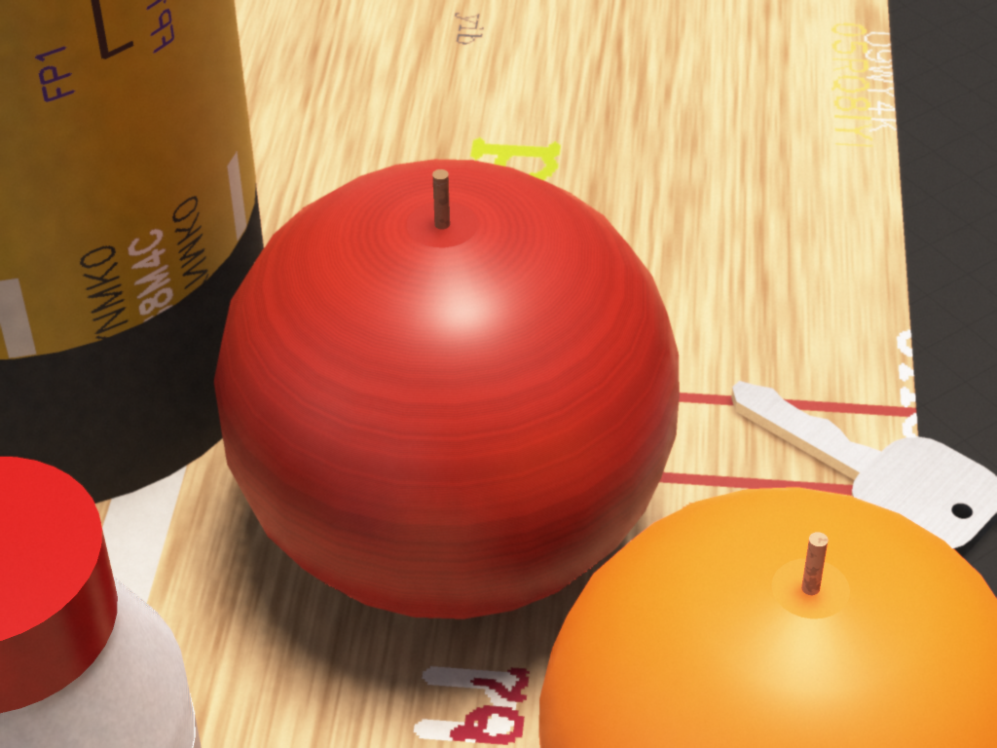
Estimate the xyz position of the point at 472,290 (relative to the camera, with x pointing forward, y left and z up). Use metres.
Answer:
(0.306, 0.004, 0.013)

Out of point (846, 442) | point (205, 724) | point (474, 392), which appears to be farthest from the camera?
point (846, 442)

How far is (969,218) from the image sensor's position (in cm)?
42.9

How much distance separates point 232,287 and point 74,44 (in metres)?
0.072

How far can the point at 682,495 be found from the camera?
37.1 centimetres

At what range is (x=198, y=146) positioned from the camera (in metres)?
0.338

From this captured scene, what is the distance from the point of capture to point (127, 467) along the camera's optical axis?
0.368 meters

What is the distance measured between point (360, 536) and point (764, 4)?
230 mm

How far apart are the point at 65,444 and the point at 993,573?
0.171 m

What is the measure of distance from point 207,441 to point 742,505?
131 millimetres

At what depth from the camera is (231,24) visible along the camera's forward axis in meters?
0.342

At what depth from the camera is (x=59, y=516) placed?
9.38 inches

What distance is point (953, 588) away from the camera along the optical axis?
27.4 cm

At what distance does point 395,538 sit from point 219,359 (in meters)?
0.047

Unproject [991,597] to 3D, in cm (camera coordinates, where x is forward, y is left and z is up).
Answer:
(28.1, -7.1, -3.2)

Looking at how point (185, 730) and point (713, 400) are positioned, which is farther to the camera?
point (713, 400)

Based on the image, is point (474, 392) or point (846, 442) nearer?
point (474, 392)

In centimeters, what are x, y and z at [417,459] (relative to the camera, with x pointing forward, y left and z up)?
(30.3, 1.3, -1.3)

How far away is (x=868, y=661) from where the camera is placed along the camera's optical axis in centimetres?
26.1

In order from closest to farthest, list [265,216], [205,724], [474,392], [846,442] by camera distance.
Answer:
[474,392] → [205,724] → [846,442] → [265,216]

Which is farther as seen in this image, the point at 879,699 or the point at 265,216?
the point at 265,216

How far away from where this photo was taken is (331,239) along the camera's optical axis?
0.317m
